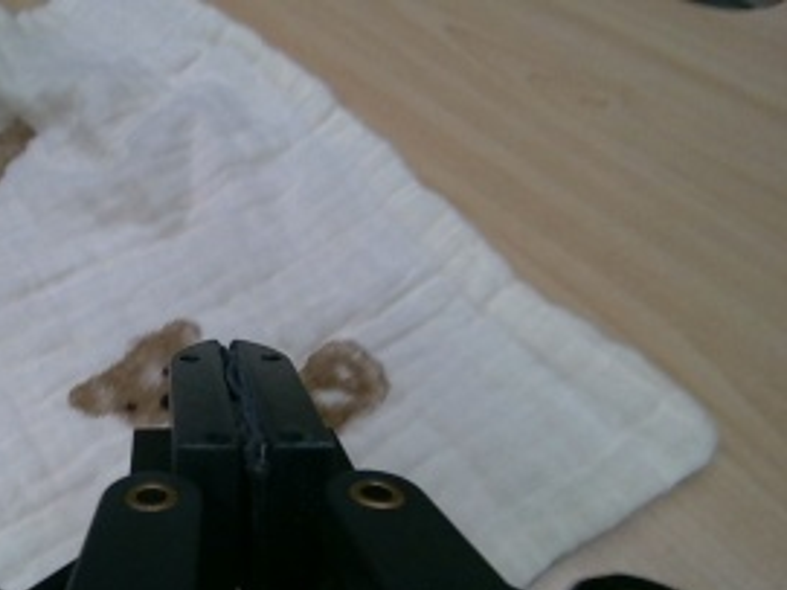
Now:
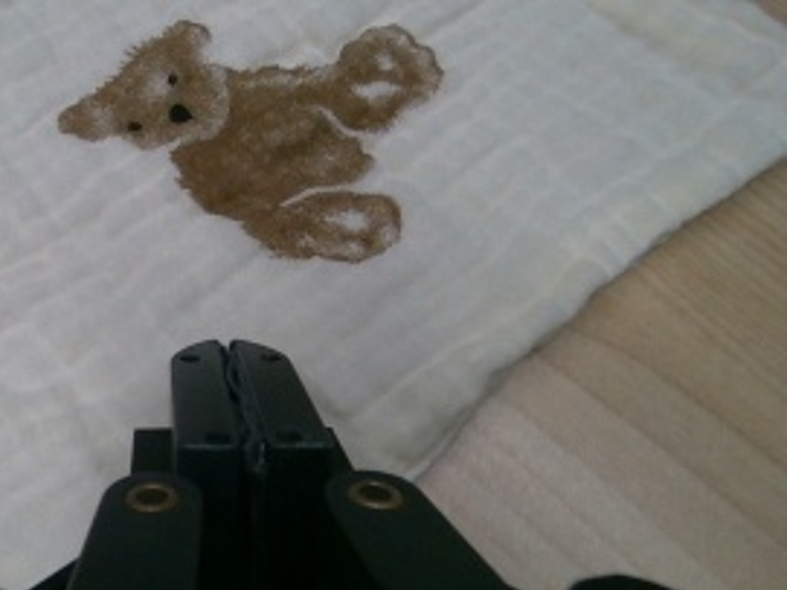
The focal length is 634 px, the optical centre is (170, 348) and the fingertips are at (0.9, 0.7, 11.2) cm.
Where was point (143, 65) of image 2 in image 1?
[143, 355]
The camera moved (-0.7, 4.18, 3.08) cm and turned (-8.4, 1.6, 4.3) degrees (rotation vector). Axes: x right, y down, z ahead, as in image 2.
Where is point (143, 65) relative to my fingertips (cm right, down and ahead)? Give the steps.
Same point in image 1: (143, 355)
Lens distortion: small
Corrected for the turn = (143, 355) rotated by (8.4, -1.6, -4.3) degrees = (122, 264)
Shift in y = 264 − 65 = 199 px
Pixels from centre = 264 − 348 = -84 px
Depth = (focal length × move down − pixels from centre × move ahead) ÷ shift = (634 × 4.18 − (-84) × 3.08) ÷ 199 = (2650.12 − (-258.72)) ÷ 199 = 2908.84 ÷ 199 = 14.6 cm
Right of the camera = (x − centre x) × depth ÷ focal length = (143 − 170) × 14.6 ÷ 634 = -0.6 cm
Down from the camera = (y − centre y) × depth ÷ focal length = (65 − 348) × 14.6 ÷ 634 = -6.5 cm
Offset = (right, down, depth) − fingertips = (-0.6, -6.5, 14.6) − (0.9, 0.7, 11.2) = (-1.5, -7.2, 3.4) cm
Between the fingers? no
